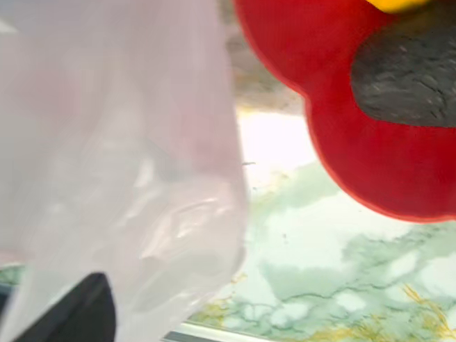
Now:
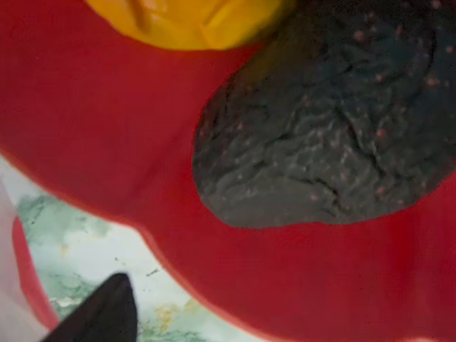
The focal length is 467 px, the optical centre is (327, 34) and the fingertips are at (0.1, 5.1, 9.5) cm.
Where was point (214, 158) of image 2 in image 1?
[378, 62]
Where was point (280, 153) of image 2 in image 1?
[424, 67]
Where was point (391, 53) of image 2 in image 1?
out of view
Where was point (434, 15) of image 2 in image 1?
out of view
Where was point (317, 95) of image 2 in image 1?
out of view
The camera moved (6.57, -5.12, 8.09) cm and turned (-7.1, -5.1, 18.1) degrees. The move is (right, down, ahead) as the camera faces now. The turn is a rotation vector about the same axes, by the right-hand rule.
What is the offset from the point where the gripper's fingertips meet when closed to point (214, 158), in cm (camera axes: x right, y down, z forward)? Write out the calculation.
Match in image 1: (378, 62)
Lens distortion: small
Without the rotation = (378, 62) rotated by (7.1, 5.1, -18.1) degrees = (417, -19)
Shift in x = 417 − 214 = 203 px
Pixels from centre = 417 − 327 = 90 px
Depth = (focal length × move right − pixels from centre × move ahead) / shift = (467 × 6.57 − 90 × 8.09) / 203 = (3068.19 − 728.1) / 203 = 2340.09 / 203 = 11.5 cm
Right of the camera ≈ -2.8 cm
Down from the camera ≈ 2.9 cm
From the fingertips = (right, down, depth) − fingertips = (-2.8, 2.9, 11.5) − (0.1, 5.1, 9.5) = (-2.9, -2.2, 2.0) cm
Is that point where the fingertips would close? no
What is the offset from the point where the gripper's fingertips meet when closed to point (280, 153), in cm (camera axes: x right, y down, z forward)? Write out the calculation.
Match in image 1: (424, 67)
Lens distortion: small
Without the rotation = (424, 67) rotated by (7.1, 5.1, -18.1) degrees = (464, -29)
Shift in x = 464 − 280 = 184 px
Pixels from centre = 464 − 327 = 137 px
Depth = (focal length × move right − pixels from centre × move ahead) / shift = (467 × 6.57 − 137 × 8.09) / 184 = (3068.19 − 1108.33) / 184 = 1959.86 / 184 = 10.7 cm
Right of the camera ≈ -1.1 cm
Down from the camera ≈ 2.5 cm
From the fingertips = (right, down, depth) − fingertips = (-1.1, 2.5, 10.7) − (0.1, 5.1, 9.5) = (-1.2, -2.6, 1.2) cm
Is that point where the fingertips would close? no
